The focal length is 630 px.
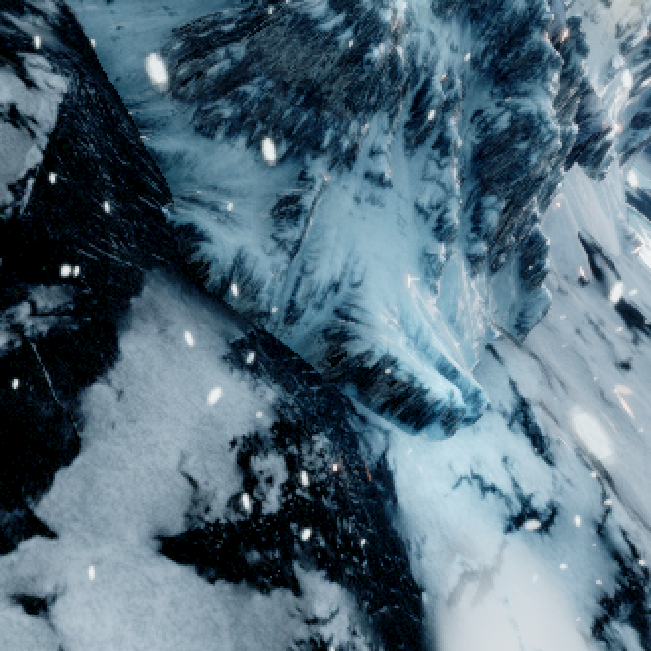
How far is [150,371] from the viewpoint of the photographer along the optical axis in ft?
18.9

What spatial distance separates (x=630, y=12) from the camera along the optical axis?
23527 millimetres

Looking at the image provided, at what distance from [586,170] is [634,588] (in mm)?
16056

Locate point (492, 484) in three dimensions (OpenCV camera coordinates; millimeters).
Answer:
(2246, 2212, 9718)

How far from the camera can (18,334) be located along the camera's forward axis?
190 inches

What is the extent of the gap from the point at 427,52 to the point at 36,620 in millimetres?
9743

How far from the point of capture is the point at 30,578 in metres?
4.30

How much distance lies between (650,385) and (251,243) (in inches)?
513

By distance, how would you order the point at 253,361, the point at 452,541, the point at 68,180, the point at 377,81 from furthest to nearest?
the point at 377,81 → the point at 452,541 → the point at 253,361 → the point at 68,180

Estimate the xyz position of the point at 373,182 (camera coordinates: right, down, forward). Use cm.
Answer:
(67, -222, 981)

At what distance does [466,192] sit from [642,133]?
66.4ft

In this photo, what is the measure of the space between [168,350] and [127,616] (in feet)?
7.93

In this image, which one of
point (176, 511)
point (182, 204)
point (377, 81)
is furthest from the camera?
point (377, 81)

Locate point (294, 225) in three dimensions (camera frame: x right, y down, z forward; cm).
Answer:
(-45, -131, 820)

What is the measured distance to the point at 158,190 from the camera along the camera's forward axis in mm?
7424

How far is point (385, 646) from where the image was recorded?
6246 millimetres

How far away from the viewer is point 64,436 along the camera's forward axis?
4845 mm

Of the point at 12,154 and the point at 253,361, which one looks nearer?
the point at 12,154

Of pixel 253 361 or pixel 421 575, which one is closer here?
pixel 253 361

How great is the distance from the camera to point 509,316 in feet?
43.3

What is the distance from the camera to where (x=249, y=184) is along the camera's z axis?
851cm

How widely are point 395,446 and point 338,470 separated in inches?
84.2

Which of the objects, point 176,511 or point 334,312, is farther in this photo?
point 334,312
